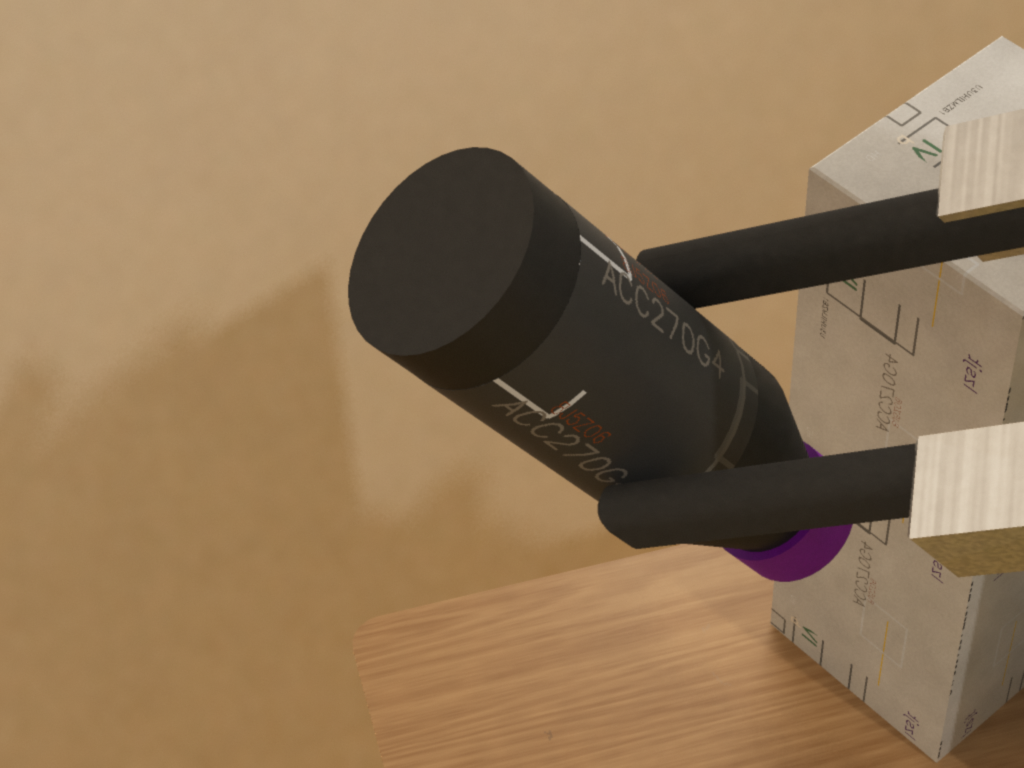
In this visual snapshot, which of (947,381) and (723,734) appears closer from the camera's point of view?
(947,381)

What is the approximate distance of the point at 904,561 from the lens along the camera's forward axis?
0.65 metres

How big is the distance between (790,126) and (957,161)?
2.332 feet

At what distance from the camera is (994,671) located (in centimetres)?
68.9

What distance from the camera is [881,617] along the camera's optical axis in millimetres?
680

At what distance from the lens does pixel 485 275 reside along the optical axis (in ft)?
1.38

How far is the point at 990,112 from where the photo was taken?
0.60 meters

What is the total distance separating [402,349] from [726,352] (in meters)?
0.08

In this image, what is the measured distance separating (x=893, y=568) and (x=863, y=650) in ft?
0.16

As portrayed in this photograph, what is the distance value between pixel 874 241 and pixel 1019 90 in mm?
172

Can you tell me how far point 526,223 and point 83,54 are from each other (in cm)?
48.0

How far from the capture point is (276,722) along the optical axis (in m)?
1.23

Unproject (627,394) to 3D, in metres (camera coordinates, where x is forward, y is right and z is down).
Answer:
(0.444, 0.022, 0.002)

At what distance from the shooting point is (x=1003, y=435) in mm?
407

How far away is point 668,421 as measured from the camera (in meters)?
0.45

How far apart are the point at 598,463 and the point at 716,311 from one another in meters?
0.76

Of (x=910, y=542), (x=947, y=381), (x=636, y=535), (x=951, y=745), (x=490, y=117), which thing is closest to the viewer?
(x=636, y=535)

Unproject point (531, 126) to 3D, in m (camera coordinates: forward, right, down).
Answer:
(1.033, 0.009, -0.115)

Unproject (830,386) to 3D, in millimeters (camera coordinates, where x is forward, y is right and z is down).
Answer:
(634, 87, 1)

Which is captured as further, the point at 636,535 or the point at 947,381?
the point at 947,381

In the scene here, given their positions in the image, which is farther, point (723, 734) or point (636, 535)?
point (723, 734)

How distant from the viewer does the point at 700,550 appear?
2.486 ft

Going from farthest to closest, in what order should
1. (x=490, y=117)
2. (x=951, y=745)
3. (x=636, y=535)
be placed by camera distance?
1. (x=490, y=117)
2. (x=951, y=745)
3. (x=636, y=535)
